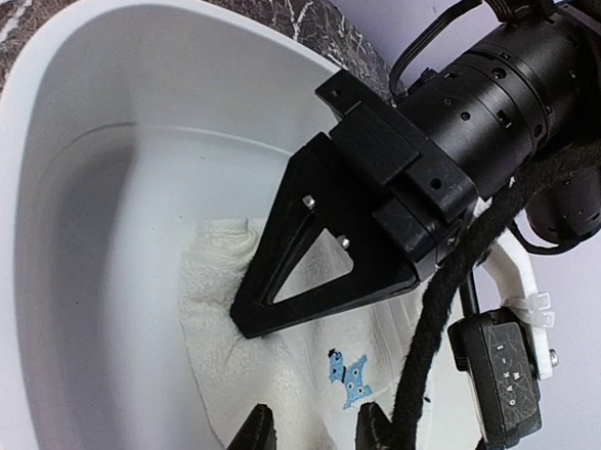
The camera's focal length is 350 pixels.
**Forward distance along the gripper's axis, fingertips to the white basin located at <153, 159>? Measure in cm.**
It's 10.0 cm.

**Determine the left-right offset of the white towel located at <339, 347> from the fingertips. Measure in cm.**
I'd say 1.5 cm right.

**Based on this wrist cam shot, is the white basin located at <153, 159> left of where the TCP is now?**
yes

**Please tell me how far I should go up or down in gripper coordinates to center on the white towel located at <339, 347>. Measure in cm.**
It's 7.1 cm down.

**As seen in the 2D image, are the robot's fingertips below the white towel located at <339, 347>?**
Yes.

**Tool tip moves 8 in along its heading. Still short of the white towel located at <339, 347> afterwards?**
no

